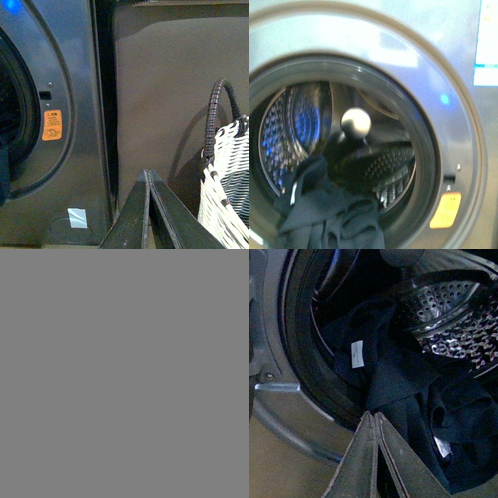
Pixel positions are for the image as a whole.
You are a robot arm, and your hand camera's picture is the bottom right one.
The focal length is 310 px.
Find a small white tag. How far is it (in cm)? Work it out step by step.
Position in the image: (357, 354)
Endpoints: (357, 341), (357, 367)
Span in pixels = 367 - 341 = 26 px
Physical span: about 4.1 cm
Depth = focal length * physical span / span in pixels = 310 * 4.1 / 26 = 48.9 cm
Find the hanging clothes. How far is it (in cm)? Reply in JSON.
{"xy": [456, 422], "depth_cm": 42.8}
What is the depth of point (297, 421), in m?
0.43
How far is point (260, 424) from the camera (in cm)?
42.7
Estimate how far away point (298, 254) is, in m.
0.29
